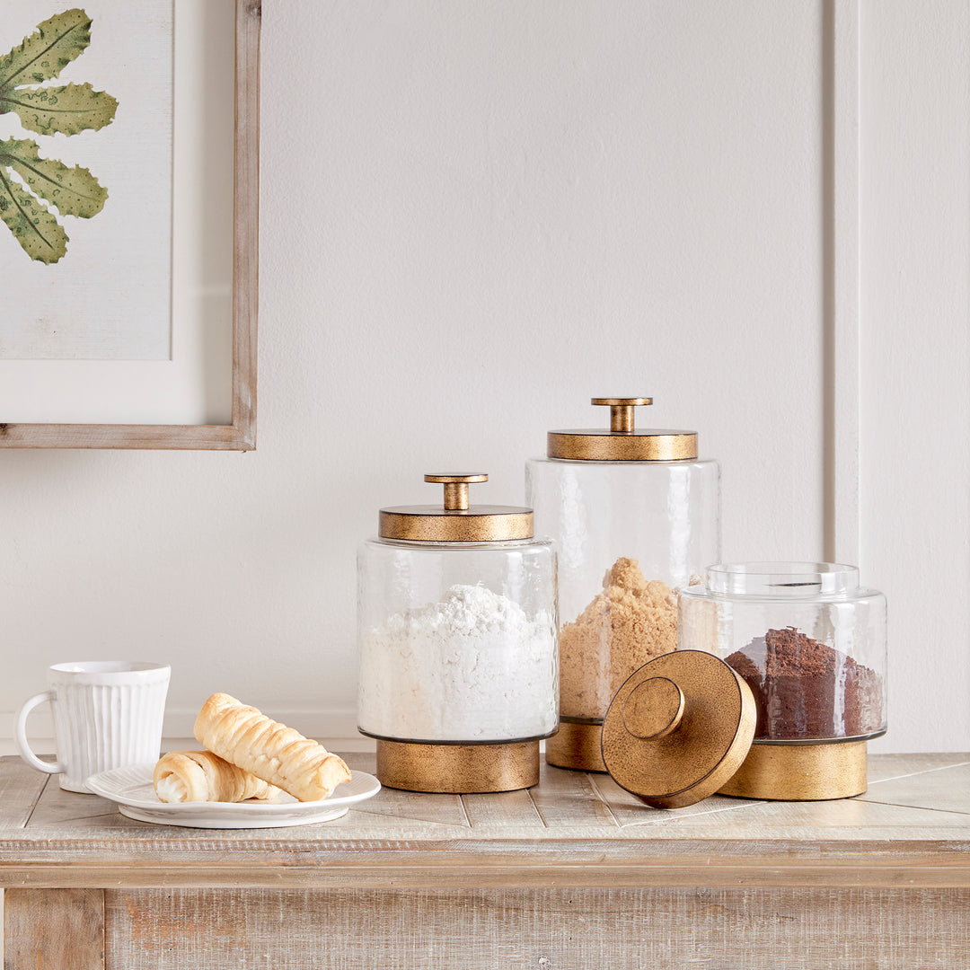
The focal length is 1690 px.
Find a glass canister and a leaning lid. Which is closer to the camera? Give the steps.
Glass canister: at (619, 558), depth ≈ 140.6 cm
Leaning lid: at (678, 729), depth ≈ 127.6 cm
Comparison: 127.6 < 140.6
Closer to the camera: leaning lid
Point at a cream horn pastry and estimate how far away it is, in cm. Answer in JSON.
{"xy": [268, 748], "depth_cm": 123.9}
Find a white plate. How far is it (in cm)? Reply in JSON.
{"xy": [225, 813], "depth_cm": 122.1}
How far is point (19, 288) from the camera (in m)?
1.470
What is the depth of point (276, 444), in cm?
152.6
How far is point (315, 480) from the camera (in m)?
1.530
